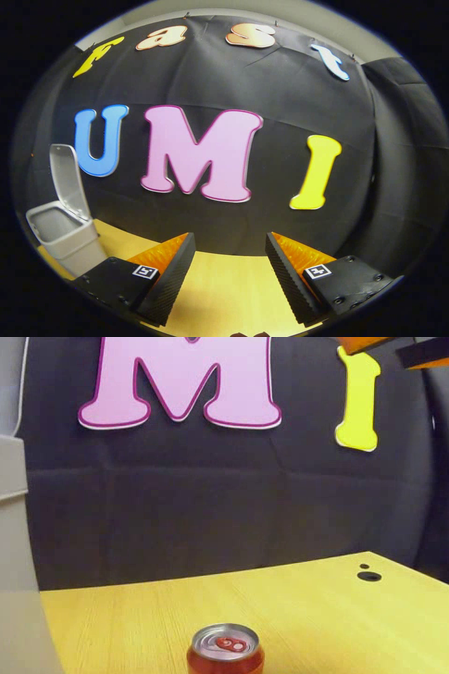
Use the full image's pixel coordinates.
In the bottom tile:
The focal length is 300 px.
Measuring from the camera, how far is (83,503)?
466 mm

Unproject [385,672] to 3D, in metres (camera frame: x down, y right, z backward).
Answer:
(0.229, 0.214, -0.279)

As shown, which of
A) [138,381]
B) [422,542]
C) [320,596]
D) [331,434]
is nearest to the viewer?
[138,381]

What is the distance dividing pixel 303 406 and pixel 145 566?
46.7cm

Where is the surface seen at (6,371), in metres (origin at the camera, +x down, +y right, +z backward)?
(-0.140, -0.177, -0.176)

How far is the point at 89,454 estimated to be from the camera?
0.45 meters

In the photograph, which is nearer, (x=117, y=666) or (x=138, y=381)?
(x=117, y=666)

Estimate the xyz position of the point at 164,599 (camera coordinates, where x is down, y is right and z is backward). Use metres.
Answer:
(0.184, -0.104, -0.481)

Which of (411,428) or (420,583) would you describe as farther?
(411,428)

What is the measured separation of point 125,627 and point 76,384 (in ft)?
1.47

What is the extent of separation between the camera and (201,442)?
502 mm

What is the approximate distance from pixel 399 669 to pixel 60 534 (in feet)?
1.92

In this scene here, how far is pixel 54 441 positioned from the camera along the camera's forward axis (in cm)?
41.6

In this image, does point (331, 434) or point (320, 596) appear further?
point (331, 434)

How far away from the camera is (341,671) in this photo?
0.966 feet

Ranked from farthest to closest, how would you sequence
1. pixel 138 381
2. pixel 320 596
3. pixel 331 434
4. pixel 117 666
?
pixel 331 434
pixel 320 596
pixel 138 381
pixel 117 666

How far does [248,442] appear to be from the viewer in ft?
1.73

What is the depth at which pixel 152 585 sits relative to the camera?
1.751 ft

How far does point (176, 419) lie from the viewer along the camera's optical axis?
1.558 feet

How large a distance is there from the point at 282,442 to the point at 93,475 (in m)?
0.35

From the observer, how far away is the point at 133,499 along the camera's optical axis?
493 mm

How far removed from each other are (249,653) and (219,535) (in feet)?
1.24

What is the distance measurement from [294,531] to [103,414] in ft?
1.47
